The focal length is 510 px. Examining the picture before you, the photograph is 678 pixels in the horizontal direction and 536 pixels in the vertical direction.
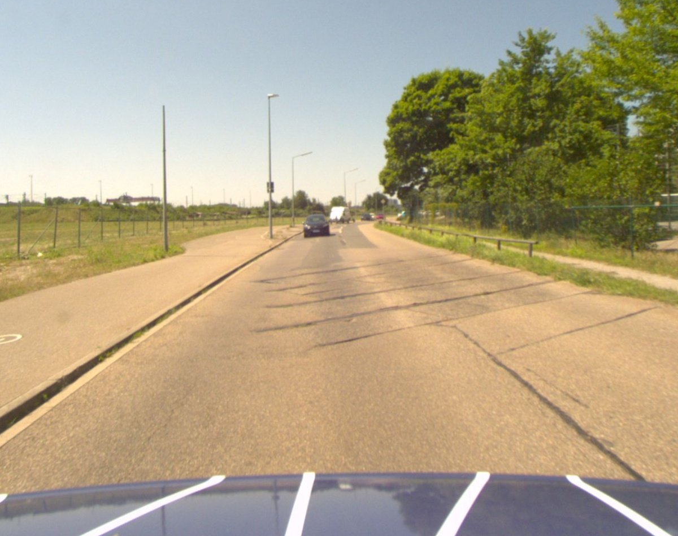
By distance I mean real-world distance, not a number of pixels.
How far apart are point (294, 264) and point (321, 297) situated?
6.36 metres

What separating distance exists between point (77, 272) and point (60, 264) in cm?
243

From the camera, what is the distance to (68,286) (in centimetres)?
1136

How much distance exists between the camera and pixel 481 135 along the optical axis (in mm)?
30340

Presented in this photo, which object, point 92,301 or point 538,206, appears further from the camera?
point 538,206

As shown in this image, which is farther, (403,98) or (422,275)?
(403,98)

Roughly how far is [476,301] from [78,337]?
6.48 metres

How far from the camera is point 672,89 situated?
13.0m

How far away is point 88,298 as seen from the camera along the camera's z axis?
9675 millimetres

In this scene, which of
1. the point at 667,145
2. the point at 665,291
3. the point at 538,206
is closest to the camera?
the point at 665,291

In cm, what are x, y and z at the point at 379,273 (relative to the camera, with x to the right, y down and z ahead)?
(102, 11, 1383)

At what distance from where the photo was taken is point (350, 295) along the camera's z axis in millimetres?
10358

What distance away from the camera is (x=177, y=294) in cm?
1016

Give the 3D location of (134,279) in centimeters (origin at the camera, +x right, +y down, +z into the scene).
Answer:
(-519, 27, 1274)

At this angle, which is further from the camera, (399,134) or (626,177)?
(399,134)

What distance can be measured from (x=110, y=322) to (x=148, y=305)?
1.42 m

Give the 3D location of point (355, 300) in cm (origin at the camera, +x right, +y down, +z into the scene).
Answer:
(26, 58, 992)

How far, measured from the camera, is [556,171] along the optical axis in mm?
22437

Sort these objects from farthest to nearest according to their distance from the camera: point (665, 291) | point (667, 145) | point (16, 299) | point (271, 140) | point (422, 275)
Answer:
point (271, 140)
point (667, 145)
point (422, 275)
point (665, 291)
point (16, 299)

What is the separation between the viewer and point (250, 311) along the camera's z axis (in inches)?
348

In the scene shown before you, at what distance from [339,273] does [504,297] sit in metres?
5.31

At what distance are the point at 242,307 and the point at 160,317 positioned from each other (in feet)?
5.53

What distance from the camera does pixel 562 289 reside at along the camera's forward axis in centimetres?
1040
